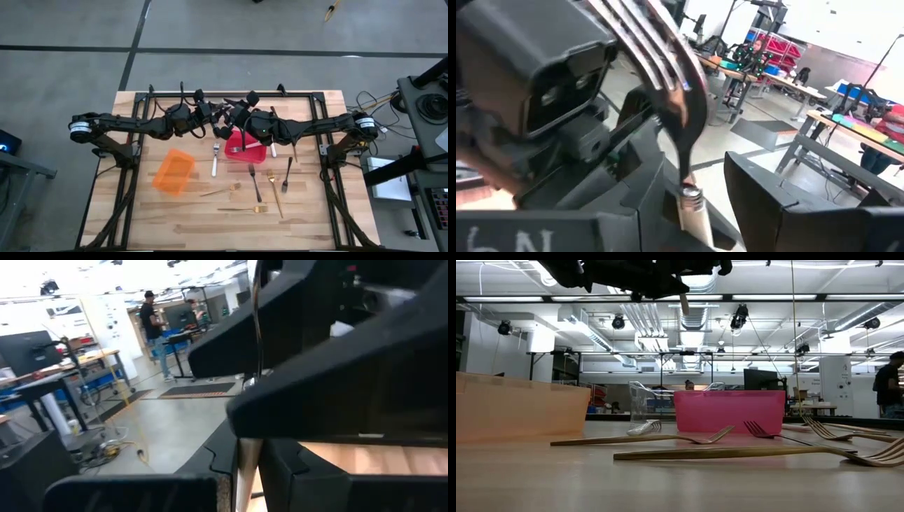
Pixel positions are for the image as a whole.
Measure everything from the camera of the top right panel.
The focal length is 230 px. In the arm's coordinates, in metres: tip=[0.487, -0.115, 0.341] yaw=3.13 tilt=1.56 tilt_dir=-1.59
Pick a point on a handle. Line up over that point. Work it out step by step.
Handle: at (690, 203)
Going straight down, the gripper lands at: (687, 198)
Offset right in the picture ~ 0.002 m
Offset up in the picture ~ -0.002 m
Picture right, in the arm's axes = (cos(yaw), sin(yaw)) = (cos(3.13), sin(3.13)) = (-1.000, 0.012)
Picture up, in the arm's axes = (-sin(yaw), cos(yaw)) = (-0.012, -1.000)
Move = offset right * picture right + offset up * picture up = 0.002 * (-1.000, 0.012) + (-0.002) * (-0.012, -1.000) = (-0.002, 0.002) m
Target = tip + move = (0.487, -0.115) + (-0.002, 0.002) = (0.485, -0.113) m
Distance to move = sqrt((-0.002)**2 + 0.002**2) = 0.003 m
Lined up before the move (within 0.02 m)? 0.003 < 0.02, so yes
